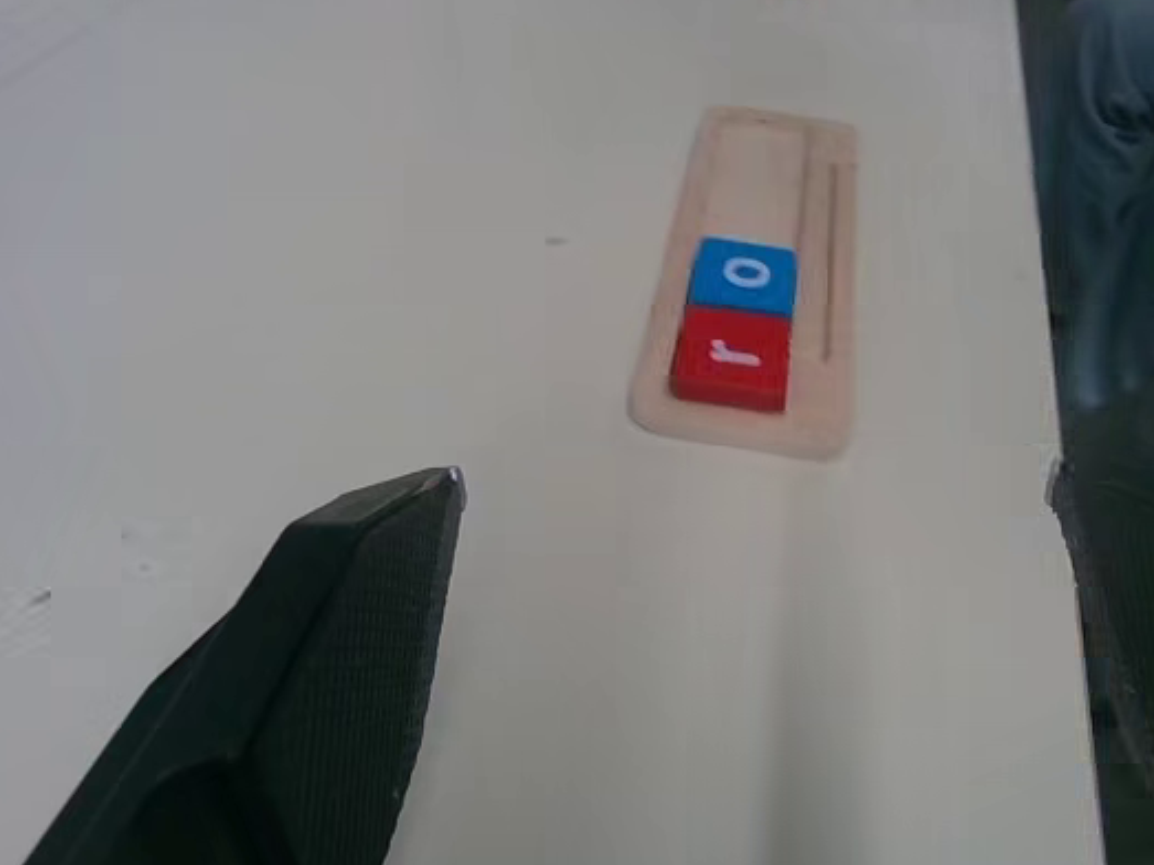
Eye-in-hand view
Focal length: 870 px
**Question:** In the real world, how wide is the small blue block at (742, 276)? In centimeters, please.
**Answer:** 2.9 cm

